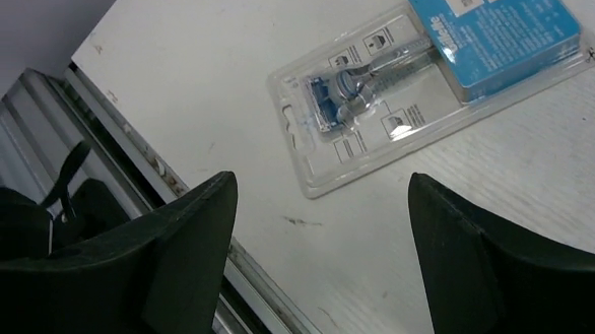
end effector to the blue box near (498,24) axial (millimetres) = 110
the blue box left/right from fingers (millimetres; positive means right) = 104
